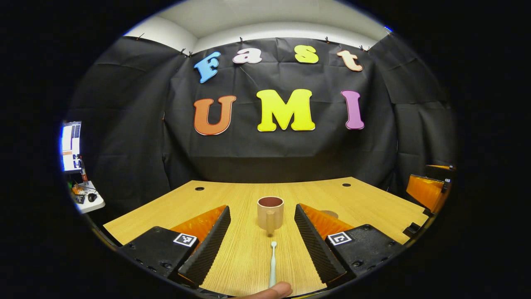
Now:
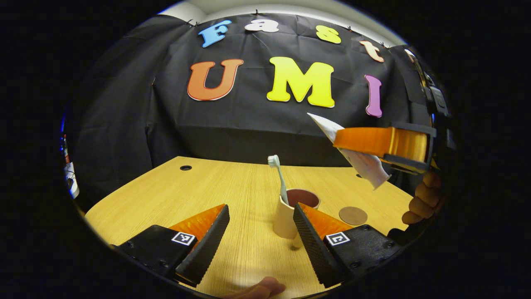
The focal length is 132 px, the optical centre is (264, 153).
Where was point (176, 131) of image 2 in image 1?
[189, 159]
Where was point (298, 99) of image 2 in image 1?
[283, 127]
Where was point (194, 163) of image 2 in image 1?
[205, 185]
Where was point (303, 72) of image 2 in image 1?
[285, 102]
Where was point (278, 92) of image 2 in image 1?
[266, 123]
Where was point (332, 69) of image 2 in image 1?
[310, 93]
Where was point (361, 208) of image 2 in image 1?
[334, 211]
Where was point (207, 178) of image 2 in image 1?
[216, 195]
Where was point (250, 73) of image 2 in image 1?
[242, 107]
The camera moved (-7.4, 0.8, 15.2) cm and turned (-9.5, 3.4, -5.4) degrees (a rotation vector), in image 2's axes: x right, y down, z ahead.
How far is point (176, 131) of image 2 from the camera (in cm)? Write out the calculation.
Same point in image 1: (189, 159)
Lens distortion: too large to triangulate
Depth ≈ 56.5 cm
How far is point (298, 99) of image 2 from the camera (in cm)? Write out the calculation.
Same point in image 1: (283, 127)
Lens distortion: too large to triangulate
Depth ≈ 56.6 cm
